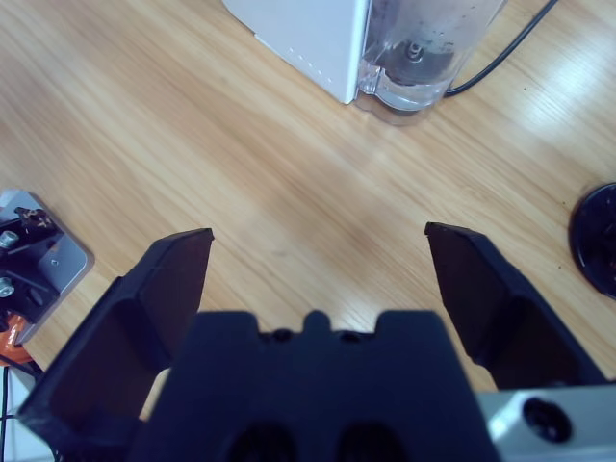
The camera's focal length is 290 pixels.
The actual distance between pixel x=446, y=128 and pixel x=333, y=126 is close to 109 mm.
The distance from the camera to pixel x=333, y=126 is 280 mm.
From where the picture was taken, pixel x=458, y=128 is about 275 mm away.
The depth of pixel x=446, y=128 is 276 mm.
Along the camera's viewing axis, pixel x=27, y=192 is 282 mm out.
